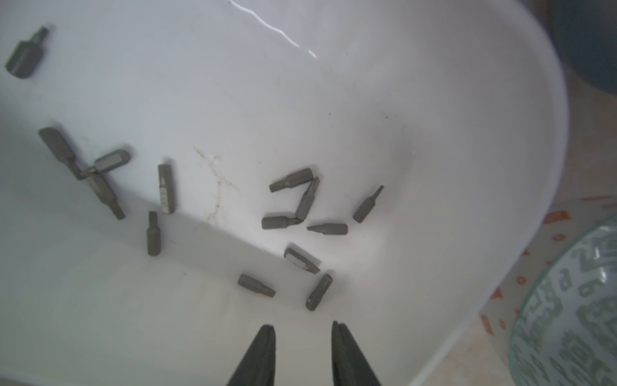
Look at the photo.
To aim straight at the grey-patterned bowl @ (553, 327), how far up or down in the end effector's frame should the gripper travel?
53 mm down

Shift needed to aim at the patterned bowl @ (560, 219), excluding any forward motion?
122 mm to the right, then 33 mm up

Is the grey-patterned bowl @ (553, 327) sitting left or right of the fingertips?
Right

Would the hand remain short of the grey-patterned bowl @ (553, 327) following a 91 mm forward move along its axis?
No

How far does the hand need to go straight ahead to be even with the patterned bowl @ (560, 219)?
32 mm

